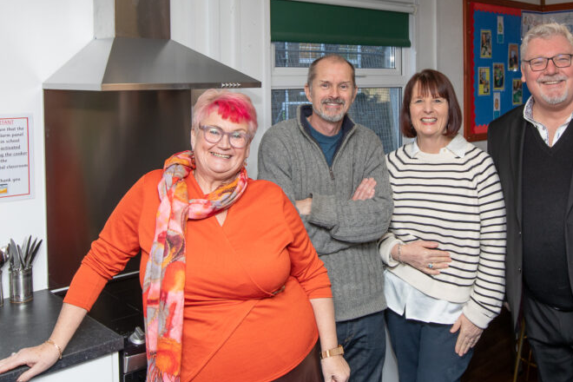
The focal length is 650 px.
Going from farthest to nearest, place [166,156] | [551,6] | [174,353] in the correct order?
[551,6] → [166,156] → [174,353]

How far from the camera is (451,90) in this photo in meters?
2.16

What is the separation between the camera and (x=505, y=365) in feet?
11.9

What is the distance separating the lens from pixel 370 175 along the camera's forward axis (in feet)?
7.23

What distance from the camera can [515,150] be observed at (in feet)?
7.02

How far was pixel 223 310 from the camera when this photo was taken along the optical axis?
64.2 inches

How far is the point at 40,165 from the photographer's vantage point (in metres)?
2.18

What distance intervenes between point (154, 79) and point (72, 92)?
18.4 inches

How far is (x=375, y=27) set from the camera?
129 inches

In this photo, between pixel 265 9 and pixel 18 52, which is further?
pixel 265 9

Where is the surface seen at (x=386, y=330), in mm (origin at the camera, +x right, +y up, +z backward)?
(392, -544, -2549)

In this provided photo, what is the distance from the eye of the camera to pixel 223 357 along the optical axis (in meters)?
1.61

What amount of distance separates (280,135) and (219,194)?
0.57 metres

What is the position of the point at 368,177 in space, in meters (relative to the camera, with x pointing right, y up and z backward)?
(0.28, 0.05, -2.20)

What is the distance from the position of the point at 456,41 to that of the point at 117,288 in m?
2.47

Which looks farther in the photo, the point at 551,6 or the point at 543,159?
the point at 551,6

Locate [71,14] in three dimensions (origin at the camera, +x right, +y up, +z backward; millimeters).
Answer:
(-714, 588, -2202)

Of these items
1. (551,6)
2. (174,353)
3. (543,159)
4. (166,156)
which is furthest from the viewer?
(551,6)

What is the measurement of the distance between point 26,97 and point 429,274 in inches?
56.3

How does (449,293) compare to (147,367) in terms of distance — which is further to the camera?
(449,293)

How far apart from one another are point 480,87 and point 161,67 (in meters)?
2.61

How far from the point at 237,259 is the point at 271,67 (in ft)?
4.71

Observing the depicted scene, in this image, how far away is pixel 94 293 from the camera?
68.0 inches
